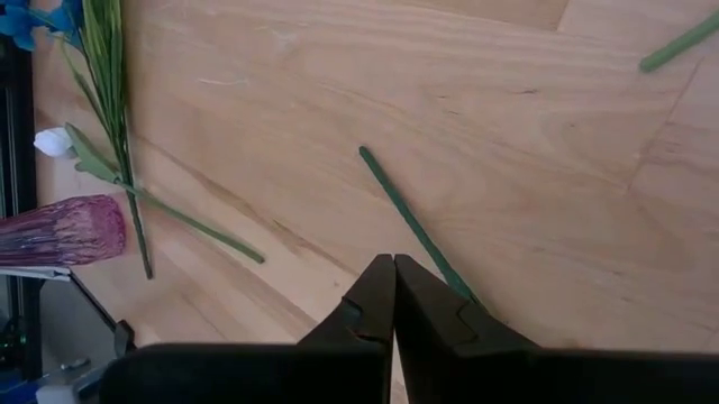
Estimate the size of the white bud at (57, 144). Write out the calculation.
Physical size: about 3.3 cm
Edges: (39, 149), (71, 141)
Size in pixels = sqrt((71 - 39)^2 + (149 - 141)^2) = 33 px
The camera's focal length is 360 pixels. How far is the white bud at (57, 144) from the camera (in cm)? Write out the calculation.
Depth = focal length * physical size / size in pixels = 360 * 3.3 / 33 = 36.0 cm
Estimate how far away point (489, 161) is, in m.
0.163
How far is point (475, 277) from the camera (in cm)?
17.8
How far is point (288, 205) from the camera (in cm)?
23.9
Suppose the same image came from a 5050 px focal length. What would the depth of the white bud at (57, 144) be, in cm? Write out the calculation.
Depth = focal length * physical size / size in pixels = 5050 * 3.3 / 33 = 505.0 cm
